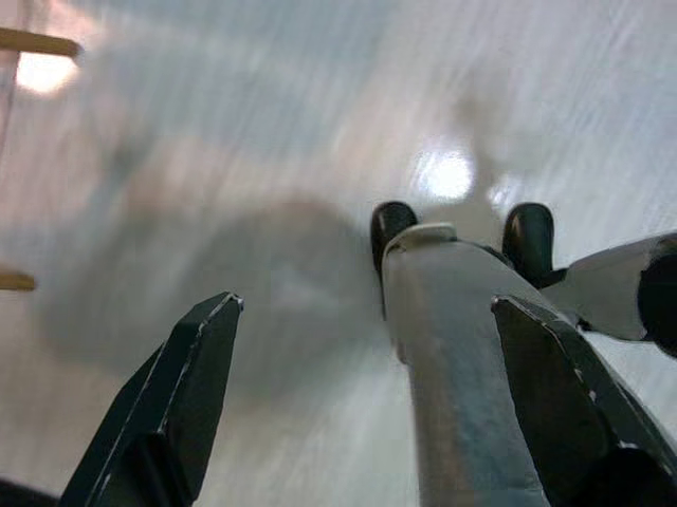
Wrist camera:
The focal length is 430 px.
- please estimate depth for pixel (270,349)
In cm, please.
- It's 61.0 cm away.
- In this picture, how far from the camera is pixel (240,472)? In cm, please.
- Depth: 63.7 cm.
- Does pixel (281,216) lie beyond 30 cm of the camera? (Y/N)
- Y
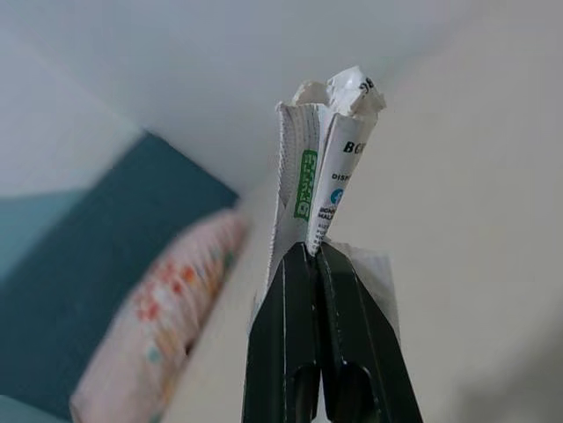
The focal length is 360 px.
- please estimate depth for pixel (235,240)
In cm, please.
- It's 90.6 cm away.
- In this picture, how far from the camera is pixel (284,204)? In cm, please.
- Depth: 11.1 cm.
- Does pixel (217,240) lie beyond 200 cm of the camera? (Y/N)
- N
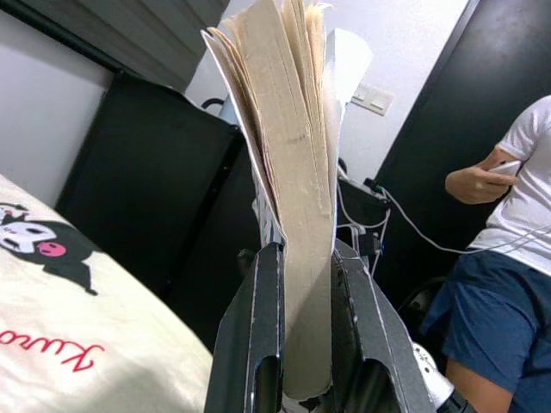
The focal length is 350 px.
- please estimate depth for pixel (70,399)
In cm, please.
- It's 25.1 cm away.
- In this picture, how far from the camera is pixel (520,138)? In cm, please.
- Depth: 93.7 cm.
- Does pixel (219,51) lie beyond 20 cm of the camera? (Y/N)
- N
